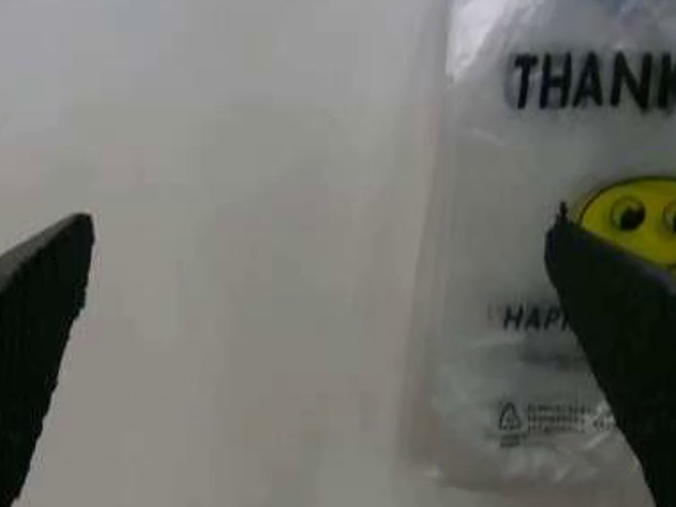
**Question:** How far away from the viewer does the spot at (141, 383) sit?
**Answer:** ~51.7 cm

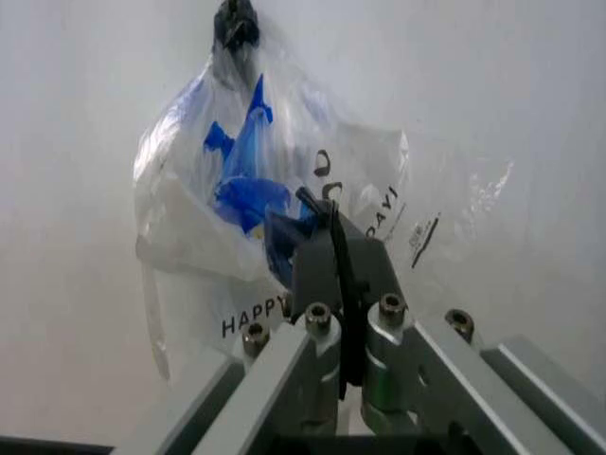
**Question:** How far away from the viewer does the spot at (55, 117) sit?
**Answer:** ~50.3 cm

